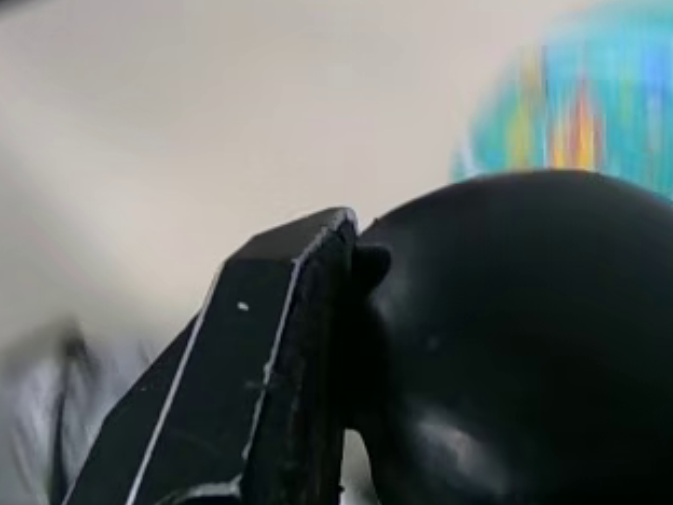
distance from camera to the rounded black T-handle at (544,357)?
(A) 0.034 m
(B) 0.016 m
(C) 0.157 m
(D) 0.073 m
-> D
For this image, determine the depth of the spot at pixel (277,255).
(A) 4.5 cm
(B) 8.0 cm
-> B
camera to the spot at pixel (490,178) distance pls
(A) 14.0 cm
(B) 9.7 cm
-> B
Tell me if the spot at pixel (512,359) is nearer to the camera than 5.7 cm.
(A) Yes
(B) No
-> B
